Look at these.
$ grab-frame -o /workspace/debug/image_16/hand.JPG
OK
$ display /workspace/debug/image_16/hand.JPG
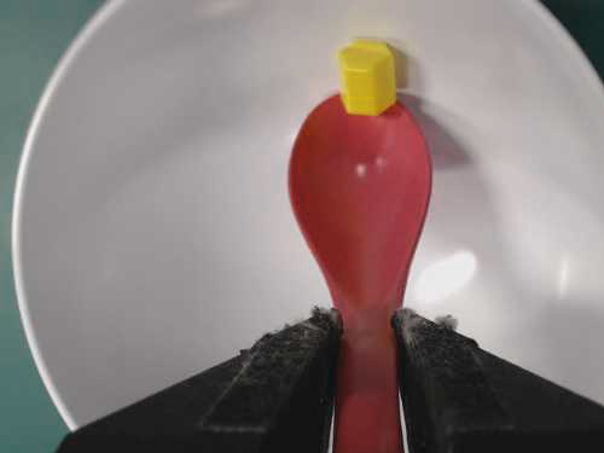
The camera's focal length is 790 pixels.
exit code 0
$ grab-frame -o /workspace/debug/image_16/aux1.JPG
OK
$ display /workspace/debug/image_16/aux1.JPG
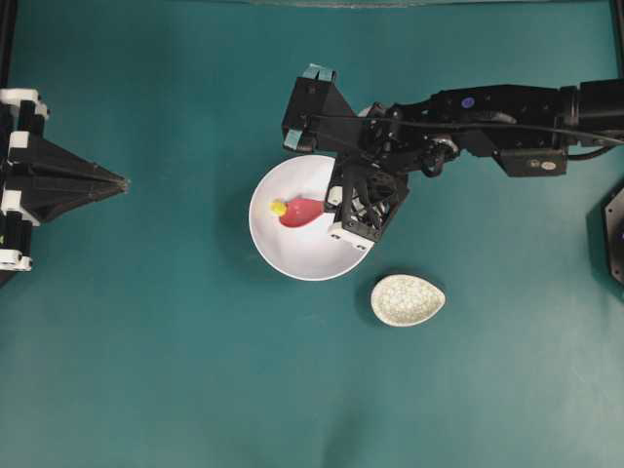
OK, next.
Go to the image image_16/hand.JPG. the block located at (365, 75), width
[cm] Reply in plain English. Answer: Close to 1.3 centimeters.
